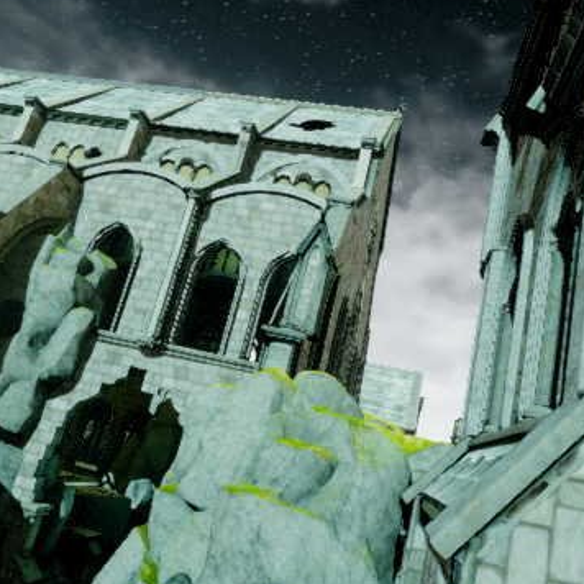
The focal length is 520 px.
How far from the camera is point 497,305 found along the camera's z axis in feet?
35.5

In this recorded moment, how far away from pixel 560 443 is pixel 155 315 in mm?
17268

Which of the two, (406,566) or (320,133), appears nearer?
(406,566)

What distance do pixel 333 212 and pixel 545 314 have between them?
12.0 m

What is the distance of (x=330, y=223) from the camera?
1811 centimetres

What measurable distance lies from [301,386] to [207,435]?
2601 mm

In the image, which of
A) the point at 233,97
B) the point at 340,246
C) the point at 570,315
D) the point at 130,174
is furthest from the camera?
the point at 233,97

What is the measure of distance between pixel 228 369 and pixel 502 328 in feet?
35.7

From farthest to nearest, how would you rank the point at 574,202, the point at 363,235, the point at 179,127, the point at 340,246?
the point at 179,127 → the point at 363,235 → the point at 340,246 → the point at 574,202

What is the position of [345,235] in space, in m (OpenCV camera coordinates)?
(1.90, -1.95, 18.39)

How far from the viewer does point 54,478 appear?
2015cm

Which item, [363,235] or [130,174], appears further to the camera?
[363,235]

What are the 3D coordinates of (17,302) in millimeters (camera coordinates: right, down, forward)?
(-10016, 429, 19629)

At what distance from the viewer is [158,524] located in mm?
12342

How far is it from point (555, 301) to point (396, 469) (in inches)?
206

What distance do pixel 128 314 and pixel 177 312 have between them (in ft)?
6.74

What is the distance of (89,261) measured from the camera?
21.1 m

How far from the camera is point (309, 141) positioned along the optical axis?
25.6 meters

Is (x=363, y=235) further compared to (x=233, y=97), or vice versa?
(x=233, y=97)

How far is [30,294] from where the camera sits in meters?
19.8

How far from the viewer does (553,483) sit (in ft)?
12.9

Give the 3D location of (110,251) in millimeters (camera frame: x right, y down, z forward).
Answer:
(-12372, -2690, 36737)

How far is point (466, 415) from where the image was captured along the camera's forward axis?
1091 centimetres
